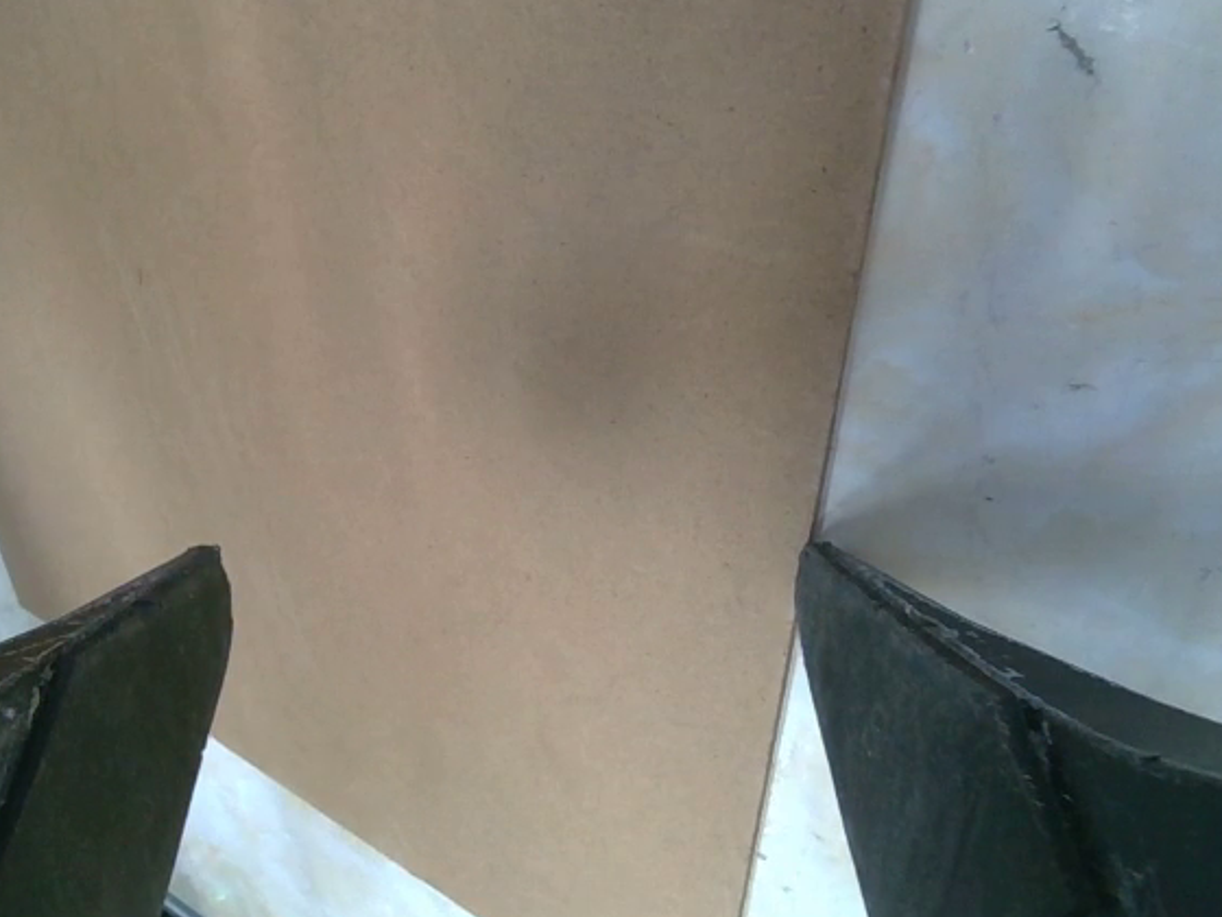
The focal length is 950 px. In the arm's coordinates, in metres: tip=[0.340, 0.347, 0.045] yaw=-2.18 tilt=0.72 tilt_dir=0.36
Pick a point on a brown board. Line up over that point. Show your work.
Brown board: at (374, 223)
Where the gripper would land: (602, 493)
Offset right in the image ≈ -0.049 m
Offset up in the image ≈ 0.040 m
Image right, in the arm's axes = (cos(yaw), sin(yaw)) = (cos(-2.18), sin(-2.18)) = (-0.572, -0.820)
Image up, in the arm's axes = (-sin(yaw), cos(yaw)) = (0.820, -0.572)
Move = offset right × image right + offset up × image up = -0.049 × (-0.572, -0.820) + 0.040 × (0.820, -0.572) = (0.061, 0.017) m
Target = tip + move = (0.340, 0.347) + (0.061, 0.017) = (0.401, 0.364) m
Distance to move = √(0.061² + 0.017²) = 0.063 m
Lined up before the move (within 0.02 m)? 0.063 ≥ 0.02, so no
